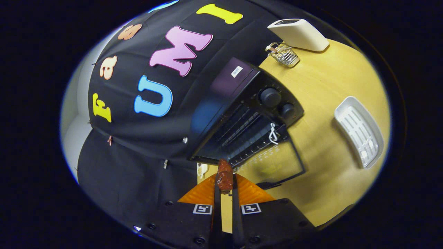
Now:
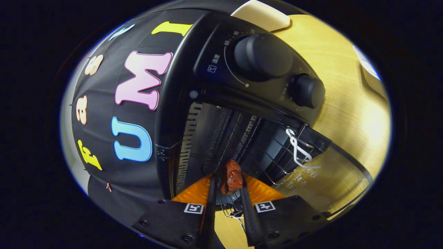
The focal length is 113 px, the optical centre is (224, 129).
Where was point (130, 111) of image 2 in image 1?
[161, 73]
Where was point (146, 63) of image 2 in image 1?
[187, 38]
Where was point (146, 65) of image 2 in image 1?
[186, 40]
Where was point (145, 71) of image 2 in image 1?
[184, 45]
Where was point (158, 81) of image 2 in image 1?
[194, 55]
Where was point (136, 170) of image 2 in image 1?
[148, 124]
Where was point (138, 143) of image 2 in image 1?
[160, 100]
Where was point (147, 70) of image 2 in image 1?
[187, 44]
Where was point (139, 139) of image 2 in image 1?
[162, 97]
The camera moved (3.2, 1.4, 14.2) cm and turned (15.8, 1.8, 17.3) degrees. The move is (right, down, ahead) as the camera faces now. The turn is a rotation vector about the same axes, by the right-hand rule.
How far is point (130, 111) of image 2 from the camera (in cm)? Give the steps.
In image 1: (161, 73)
Lens distortion: too large to triangulate
Estimated depth ≈ 45.3 cm
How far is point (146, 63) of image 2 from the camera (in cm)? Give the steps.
In image 1: (187, 38)
Lens distortion: too large to triangulate
Estimated depth ≈ 37.5 cm
